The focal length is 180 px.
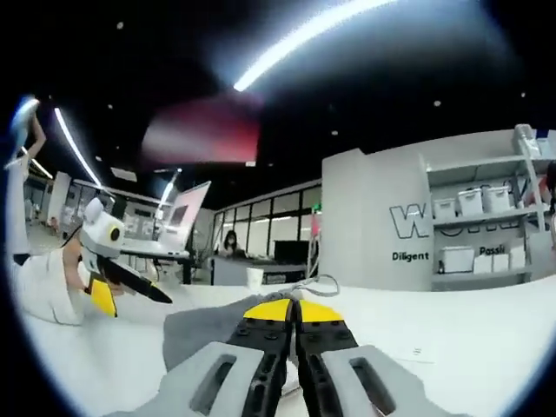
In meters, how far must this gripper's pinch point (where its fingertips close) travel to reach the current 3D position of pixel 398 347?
0.270

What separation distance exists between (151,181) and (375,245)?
5.797 m

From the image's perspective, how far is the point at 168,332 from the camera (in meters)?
0.182

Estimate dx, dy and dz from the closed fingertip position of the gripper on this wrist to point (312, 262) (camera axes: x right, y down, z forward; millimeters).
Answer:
(357, 653, 2640)

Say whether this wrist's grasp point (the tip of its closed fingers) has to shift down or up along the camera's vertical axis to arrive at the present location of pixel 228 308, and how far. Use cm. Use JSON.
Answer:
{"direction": "down", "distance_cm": 9.0}

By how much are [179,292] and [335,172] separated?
2.878 metres

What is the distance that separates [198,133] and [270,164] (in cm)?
328.8

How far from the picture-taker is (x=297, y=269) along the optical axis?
2693mm

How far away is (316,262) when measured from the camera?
273.4 centimetres

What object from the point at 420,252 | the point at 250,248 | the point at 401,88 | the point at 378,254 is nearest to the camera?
the point at 401,88

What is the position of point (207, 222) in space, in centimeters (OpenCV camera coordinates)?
(-265.0, 19.4, 561.6)

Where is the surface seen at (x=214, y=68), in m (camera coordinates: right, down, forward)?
(-0.846, -1.694, 1.457)

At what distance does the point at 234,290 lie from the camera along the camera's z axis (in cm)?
65.9

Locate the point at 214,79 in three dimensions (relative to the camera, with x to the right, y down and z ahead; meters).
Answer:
(-0.891, -1.649, 1.621)

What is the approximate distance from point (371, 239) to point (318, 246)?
0.807 metres

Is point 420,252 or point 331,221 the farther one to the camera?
point 331,221

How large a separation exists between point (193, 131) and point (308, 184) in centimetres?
354.5

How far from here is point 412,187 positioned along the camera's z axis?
2158mm

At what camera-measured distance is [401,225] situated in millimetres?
2199

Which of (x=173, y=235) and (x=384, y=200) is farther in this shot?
(x=384, y=200)

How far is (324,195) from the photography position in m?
3.006

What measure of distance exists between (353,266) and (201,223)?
4.801 metres

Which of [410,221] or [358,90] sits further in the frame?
[410,221]

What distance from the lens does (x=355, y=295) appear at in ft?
2.253

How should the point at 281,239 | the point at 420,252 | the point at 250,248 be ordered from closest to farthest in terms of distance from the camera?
the point at 420,252, the point at 281,239, the point at 250,248

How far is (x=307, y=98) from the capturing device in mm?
2043

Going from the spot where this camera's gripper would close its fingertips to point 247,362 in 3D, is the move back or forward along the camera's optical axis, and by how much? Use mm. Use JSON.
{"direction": "back", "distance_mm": 79}
